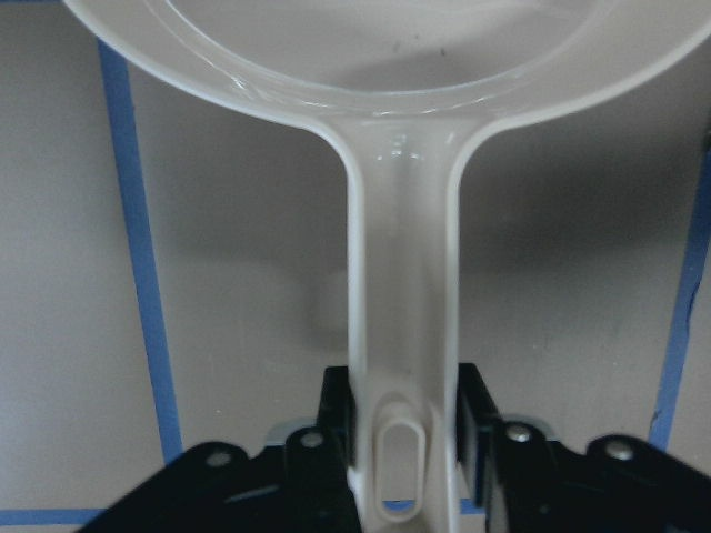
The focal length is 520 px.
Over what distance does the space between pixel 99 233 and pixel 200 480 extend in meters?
0.153

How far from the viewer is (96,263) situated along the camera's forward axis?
219 mm

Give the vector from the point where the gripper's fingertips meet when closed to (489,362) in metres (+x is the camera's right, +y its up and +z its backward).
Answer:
(0.046, -0.006, -0.079)

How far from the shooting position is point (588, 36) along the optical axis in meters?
0.185

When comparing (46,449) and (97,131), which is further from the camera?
(46,449)

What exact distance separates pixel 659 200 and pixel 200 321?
20.3cm

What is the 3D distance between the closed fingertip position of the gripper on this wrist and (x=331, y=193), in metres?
0.090

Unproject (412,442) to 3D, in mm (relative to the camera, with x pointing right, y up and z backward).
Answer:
(14, -52, -152)

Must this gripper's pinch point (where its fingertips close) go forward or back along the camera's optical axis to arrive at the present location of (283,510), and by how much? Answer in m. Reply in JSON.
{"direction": "back", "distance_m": 0.080}

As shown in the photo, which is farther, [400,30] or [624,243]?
[624,243]

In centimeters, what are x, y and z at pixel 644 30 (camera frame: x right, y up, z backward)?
(8.8, 7.4, -16.3)

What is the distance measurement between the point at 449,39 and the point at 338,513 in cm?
16.9

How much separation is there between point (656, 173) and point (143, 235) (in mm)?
214

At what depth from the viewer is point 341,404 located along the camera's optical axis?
0.129 meters

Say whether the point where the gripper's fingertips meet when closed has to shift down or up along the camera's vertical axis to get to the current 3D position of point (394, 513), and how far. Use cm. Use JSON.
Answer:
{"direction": "down", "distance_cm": 3.5}

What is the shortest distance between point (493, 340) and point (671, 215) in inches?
3.61

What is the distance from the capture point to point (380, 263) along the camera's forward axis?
0.153 metres

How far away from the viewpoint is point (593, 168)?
213 millimetres

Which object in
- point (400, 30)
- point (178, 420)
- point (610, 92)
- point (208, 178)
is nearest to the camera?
point (610, 92)

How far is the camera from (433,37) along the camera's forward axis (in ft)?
0.627

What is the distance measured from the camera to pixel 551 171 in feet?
0.699

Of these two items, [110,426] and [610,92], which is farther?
[110,426]

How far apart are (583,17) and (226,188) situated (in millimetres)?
149

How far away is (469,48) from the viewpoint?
0.193 metres

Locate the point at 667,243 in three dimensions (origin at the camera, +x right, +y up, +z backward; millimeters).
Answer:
(130, 9, -223)

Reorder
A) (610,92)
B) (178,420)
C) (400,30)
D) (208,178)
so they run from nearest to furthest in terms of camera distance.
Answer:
(610,92)
(400,30)
(208,178)
(178,420)

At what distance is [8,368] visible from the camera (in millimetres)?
233
